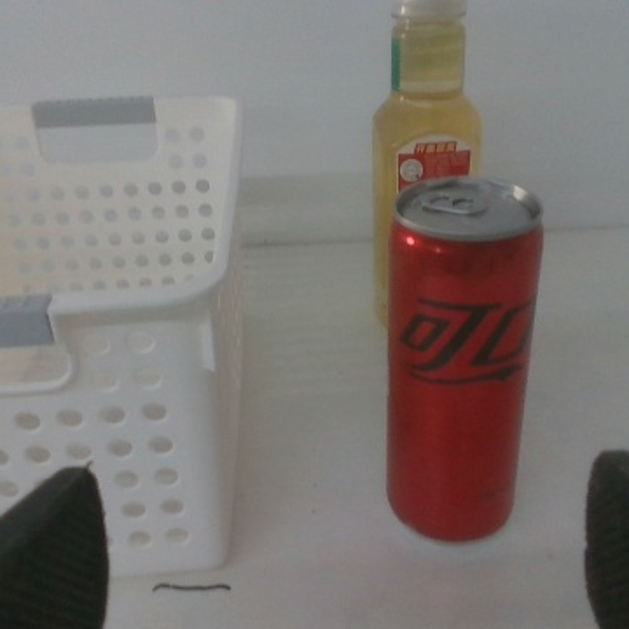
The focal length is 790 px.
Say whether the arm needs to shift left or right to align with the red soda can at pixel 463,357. Right
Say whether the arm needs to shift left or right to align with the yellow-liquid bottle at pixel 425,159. Right
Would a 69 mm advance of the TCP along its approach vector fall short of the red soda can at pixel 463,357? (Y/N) Y
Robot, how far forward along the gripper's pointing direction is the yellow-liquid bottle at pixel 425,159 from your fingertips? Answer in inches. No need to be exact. 13 in
